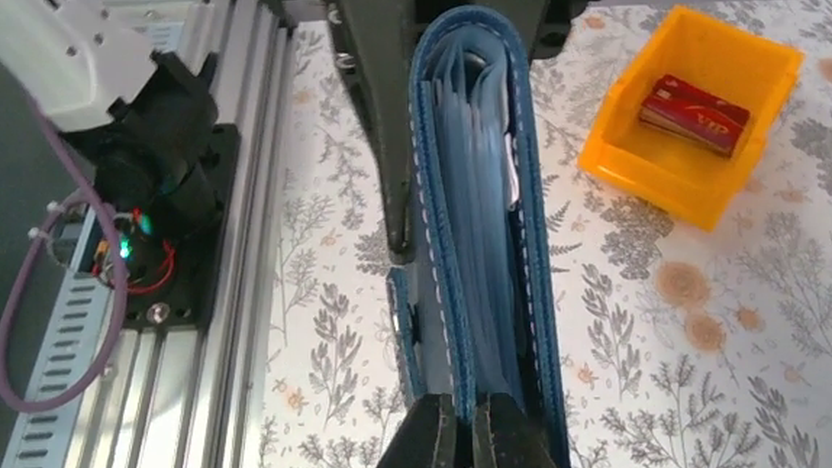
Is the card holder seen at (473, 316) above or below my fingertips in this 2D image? Above.
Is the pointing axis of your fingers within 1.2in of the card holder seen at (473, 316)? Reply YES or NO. YES.
